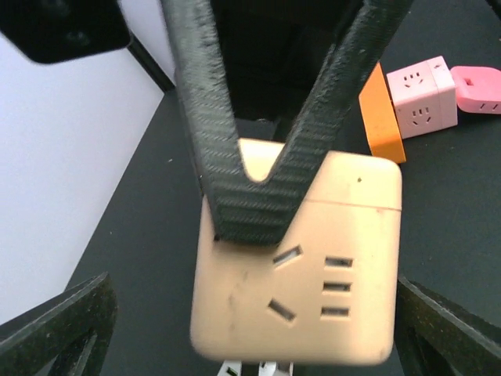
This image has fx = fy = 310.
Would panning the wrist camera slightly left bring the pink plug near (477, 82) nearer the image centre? no
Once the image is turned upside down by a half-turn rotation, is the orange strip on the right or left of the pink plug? right
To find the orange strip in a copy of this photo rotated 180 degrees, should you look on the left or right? left
